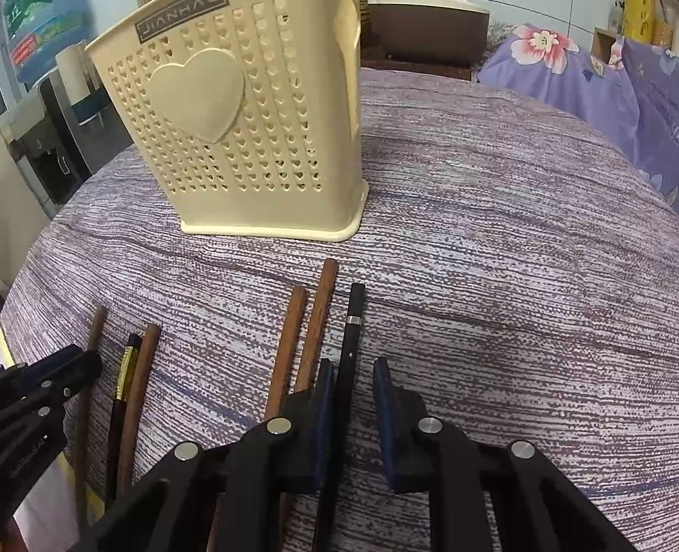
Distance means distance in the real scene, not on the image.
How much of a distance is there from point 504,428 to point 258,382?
0.361 feet

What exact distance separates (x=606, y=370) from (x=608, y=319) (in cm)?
3.2

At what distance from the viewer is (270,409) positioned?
0.391 ft

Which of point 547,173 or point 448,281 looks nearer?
point 448,281

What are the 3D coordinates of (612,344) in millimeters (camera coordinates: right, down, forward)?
(146, 35, 111)

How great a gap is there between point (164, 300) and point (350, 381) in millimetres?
123

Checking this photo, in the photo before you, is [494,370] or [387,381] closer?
[387,381]

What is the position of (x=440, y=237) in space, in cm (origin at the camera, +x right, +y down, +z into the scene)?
(5.8, -2.3, 17.1)

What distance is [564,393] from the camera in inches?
4.10

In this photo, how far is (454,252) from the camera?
16.3cm

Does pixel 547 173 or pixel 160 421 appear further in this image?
pixel 547 173

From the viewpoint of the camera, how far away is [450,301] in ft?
0.474

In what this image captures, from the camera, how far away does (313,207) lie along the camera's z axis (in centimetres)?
16.4

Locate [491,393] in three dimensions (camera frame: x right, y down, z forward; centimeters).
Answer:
(6.5, 5.0, 11.3)

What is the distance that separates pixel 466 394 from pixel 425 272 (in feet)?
0.219

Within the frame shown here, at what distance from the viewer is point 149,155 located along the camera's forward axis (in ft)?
0.495

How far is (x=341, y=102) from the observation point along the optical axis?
0.390 feet

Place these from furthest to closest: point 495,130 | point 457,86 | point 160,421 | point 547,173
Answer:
point 457,86
point 495,130
point 547,173
point 160,421

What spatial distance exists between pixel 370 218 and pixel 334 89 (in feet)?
0.296

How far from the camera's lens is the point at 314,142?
13.0cm

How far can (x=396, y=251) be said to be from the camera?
6.52 inches

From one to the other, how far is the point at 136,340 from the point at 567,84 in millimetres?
697

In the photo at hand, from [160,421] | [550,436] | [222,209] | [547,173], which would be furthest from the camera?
[547,173]
